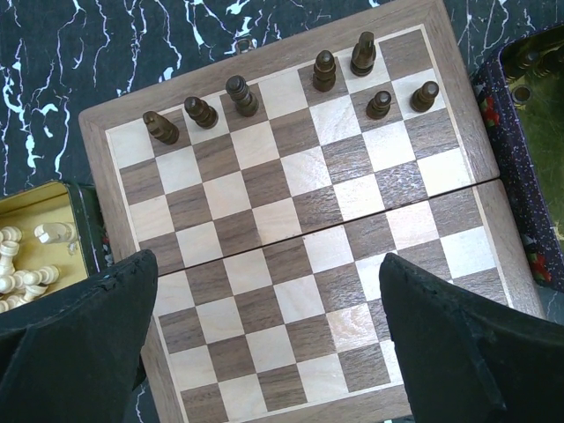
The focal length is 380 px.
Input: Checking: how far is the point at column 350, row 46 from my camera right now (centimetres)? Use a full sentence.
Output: The depth of the point at column 350, row 46 is 27.8 cm.
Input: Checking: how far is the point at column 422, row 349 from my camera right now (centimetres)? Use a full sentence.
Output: The depth of the point at column 422, row 349 is 10.6 cm.
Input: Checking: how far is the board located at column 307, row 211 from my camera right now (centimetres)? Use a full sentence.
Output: The depth of the board located at column 307, row 211 is 27.8 cm.
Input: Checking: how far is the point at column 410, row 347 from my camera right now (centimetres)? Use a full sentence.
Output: The depth of the point at column 410, row 347 is 11.6 cm.
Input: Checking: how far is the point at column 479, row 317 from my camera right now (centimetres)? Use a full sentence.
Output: The depth of the point at column 479, row 317 is 8.2 cm.
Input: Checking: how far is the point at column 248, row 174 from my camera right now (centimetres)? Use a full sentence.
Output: The depth of the point at column 248, row 174 is 28.3 cm.
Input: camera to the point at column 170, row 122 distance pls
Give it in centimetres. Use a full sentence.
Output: Relative to the camera, the point at column 170, row 122 sits at a depth of 27.7 cm.
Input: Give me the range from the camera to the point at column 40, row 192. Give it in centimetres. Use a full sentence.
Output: The scene depth at the point at column 40, row 192 is 29.1 cm.
